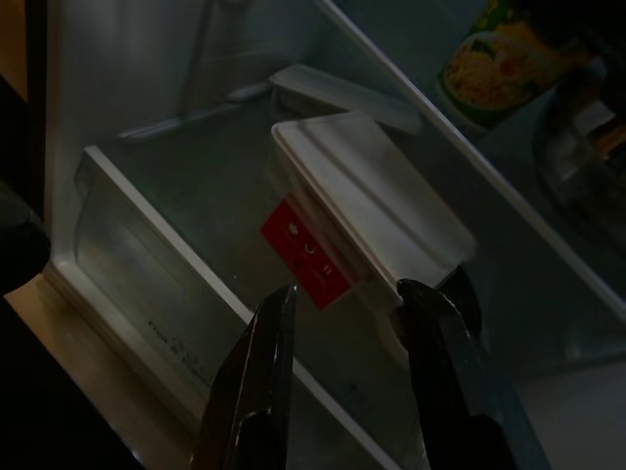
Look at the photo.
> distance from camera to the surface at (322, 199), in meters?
0.320m
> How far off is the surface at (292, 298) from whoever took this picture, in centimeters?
10.5cm
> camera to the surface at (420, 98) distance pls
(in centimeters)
27.1cm
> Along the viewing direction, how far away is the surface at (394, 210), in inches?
13.7in
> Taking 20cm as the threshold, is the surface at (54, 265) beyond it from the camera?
yes
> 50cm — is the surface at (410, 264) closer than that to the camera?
yes
